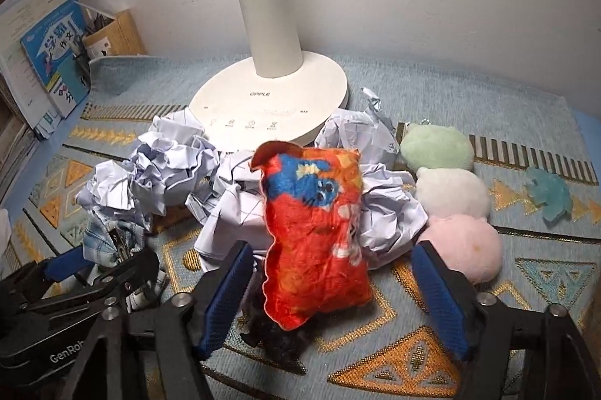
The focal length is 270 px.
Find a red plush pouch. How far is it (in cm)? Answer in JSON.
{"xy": [315, 241], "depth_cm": 10.4}
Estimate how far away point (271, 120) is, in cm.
20.4
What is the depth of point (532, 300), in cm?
11.8
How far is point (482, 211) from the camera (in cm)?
13.6
